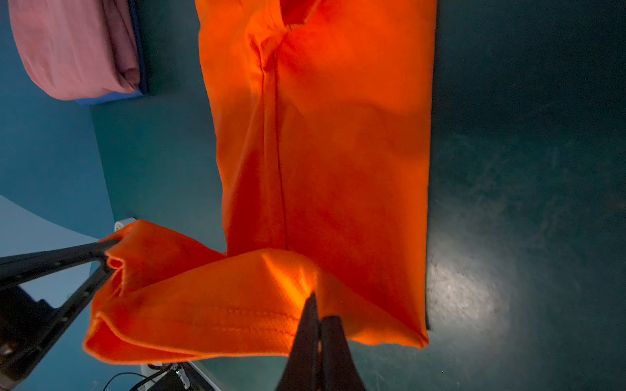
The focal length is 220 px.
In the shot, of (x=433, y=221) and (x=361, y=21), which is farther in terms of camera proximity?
(x=433, y=221)

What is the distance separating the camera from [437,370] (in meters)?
0.177

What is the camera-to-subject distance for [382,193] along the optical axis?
0.151m

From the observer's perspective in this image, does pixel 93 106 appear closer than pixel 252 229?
No

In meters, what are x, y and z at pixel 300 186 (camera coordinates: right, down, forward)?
(-0.010, -0.008, 0.180)

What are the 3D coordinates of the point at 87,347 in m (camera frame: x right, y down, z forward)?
(-0.123, 0.077, 0.127)

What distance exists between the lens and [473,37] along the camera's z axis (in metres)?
0.119

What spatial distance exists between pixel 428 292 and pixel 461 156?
95 millimetres

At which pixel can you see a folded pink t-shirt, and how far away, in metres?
(74,48), 0.295 metres

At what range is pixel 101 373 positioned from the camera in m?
0.624

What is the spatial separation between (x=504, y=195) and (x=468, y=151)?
31mm

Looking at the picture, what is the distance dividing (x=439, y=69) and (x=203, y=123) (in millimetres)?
251

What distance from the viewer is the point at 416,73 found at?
0.128 m

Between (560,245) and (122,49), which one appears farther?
(122,49)

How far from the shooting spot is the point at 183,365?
457 mm

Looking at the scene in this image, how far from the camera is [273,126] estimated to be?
178 mm

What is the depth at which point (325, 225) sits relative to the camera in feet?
0.578

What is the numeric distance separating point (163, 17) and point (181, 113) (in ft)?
0.355

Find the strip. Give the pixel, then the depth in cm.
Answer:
(339, 135), 15.5 cm
